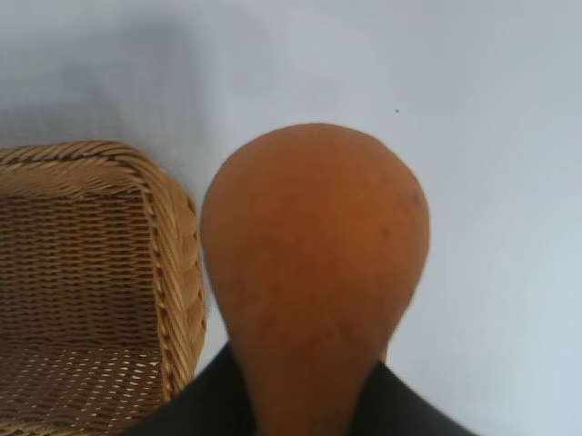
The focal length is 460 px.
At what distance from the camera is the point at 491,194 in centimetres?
30.8

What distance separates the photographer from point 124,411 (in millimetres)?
299

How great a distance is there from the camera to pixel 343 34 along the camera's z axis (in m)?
0.315

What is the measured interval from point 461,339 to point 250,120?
0.213m

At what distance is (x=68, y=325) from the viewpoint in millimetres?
372

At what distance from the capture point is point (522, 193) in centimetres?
30.5

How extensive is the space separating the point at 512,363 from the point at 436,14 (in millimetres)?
239

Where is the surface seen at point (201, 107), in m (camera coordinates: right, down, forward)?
(-0.073, -0.080, 0.340)

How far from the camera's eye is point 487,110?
303 millimetres

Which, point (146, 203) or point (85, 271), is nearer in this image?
point (146, 203)

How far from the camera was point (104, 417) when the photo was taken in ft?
0.973

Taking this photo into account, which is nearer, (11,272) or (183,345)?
(183,345)

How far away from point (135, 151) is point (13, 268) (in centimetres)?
20.5

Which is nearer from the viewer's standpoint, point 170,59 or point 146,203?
point 146,203

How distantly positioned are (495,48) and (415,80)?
52mm

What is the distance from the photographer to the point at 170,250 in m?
0.250

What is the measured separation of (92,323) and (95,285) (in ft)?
0.104

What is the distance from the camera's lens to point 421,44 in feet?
1.007

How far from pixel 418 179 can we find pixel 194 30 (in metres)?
0.191

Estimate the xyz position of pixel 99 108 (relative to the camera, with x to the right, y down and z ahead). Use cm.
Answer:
(-15.4, -8.3, 35.6)

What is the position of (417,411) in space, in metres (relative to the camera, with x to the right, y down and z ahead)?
(0.018, 0.030, 0.073)
